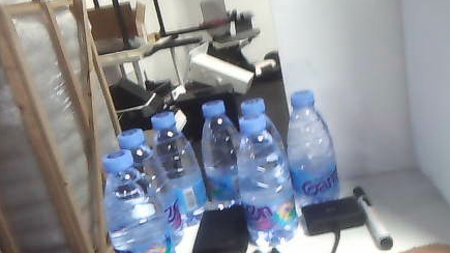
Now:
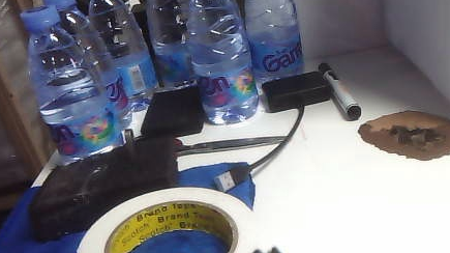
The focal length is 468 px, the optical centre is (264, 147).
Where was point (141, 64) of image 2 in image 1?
[194, 187]
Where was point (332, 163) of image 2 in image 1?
out of view
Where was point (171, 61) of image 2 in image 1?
[220, 184]
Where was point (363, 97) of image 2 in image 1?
[395, 225]
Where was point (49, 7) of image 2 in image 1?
[125, 153]
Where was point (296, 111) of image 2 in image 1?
[333, 235]
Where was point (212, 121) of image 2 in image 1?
[255, 243]
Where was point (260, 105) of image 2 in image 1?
[299, 227]
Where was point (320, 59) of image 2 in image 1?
[354, 180]
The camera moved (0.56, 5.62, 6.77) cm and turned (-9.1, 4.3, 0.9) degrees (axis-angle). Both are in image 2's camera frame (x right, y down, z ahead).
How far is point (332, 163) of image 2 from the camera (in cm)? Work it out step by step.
Same point in image 1: out of view, so can't triangulate
Estimated depth ≈ 42.8 cm
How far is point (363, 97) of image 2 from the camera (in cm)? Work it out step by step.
Same point in image 1: (395, 225)
Lens distortion: small
With the camera's turn undone = (395, 225) rotated by (9.1, -4.3, -0.9) degrees = (357, 147)
Parallax in y = 147 − 97 = 50 px
Pixels from centre = 147 − 147 = 0 px
Depth = (focal length × move down − pixels from centre × move ahead) ÷ parallax = (468 × 5.62 − 0 × 6.77) ÷ 50 = (2630.16 − 0) ÷ 50 = 2630.16 ÷ 50 = 52.6 cm
